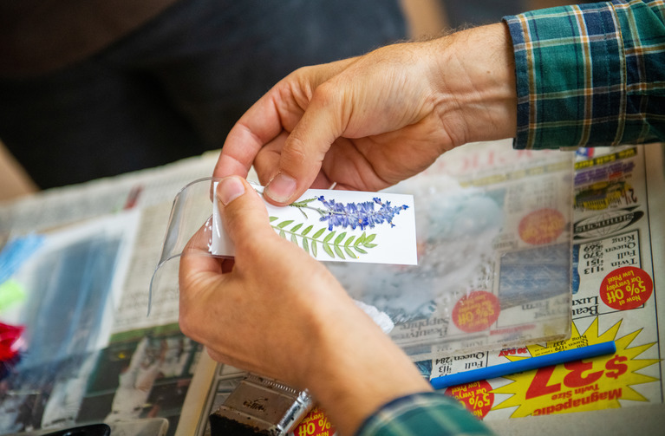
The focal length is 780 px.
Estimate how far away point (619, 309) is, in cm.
48.9
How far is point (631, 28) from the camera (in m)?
0.523
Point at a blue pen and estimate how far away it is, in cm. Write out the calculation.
Position in the image: (523, 365)
Edges: (431, 382), (615, 346)
Span in the image = sqrt((615 - 431)**2 + (382 - 346)**2) = 187 px
Actual span ~ 11.6 cm
Distance from the camera = focal length * actual span / span in the image = 780 * 11.6 / 187 = 48.4 cm
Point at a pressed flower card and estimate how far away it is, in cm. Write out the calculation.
Position in the image: (340, 225)
Edges: (213, 224), (414, 227)
Span in the image = sqrt((414 - 213)**2 + (227 - 224)**2) = 201 px
Actual span ~ 13.5 cm
Distance from the camera = focal length * actual span / span in the image = 780 * 13.5 / 201 = 52.4 cm
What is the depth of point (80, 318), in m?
0.636
